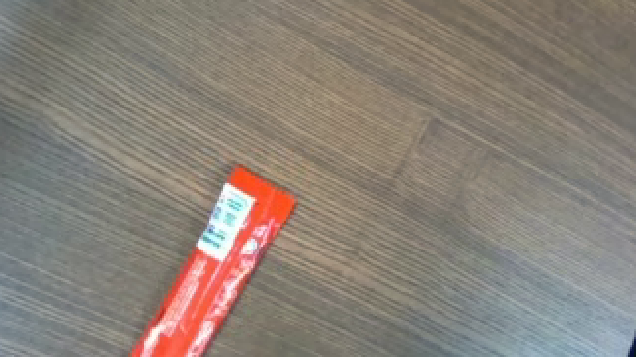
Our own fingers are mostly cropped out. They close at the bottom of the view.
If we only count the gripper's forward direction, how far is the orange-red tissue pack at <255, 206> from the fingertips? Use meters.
Along the tool axis, the orange-red tissue pack at <255, 206> sits beyond the tool tip by 0.194 m.
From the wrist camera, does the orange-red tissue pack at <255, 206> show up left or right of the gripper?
For alignment with the orange-red tissue pack at <255, 206>, the direction of travel is left.
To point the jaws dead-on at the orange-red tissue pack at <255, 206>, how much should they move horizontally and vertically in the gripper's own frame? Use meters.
In gripper coordinates, pointing the fingers straight at the orange-red tissue pack at <255, 206> calls for a shift of 0.029 m to the left and 0.101 m down.
